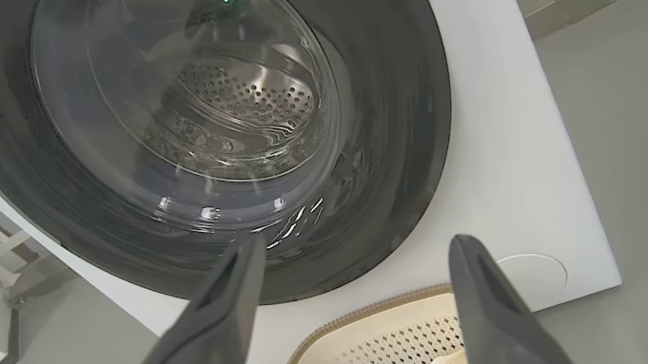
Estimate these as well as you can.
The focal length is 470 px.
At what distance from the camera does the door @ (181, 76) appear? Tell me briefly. From the viewpoint of this photo, the door @ (181, 76) is 46.4 centimeters away.
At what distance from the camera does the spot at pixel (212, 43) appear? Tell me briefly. From the viewpoint of this photo, the spot at pixel (212, 43) is 43.9 centimeters away.
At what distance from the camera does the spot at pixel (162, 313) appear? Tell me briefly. From the viewpoint of this photo, the spot at pixel (162, 313) is 61.0 centimeters away.
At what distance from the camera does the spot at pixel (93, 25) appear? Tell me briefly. From the viewpoint of this photo, the spot at pixel (93, 25) is 42.0 centimeters away.
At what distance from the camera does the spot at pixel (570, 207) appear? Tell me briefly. From the viewpoint of this photo, the spot at pixel (570, 207) is 45.8 centimeters away.
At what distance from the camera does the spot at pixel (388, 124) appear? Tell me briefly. From the viewpoint of this photo, the spot at pixel (388, 124) is 38.6 centimeters away.
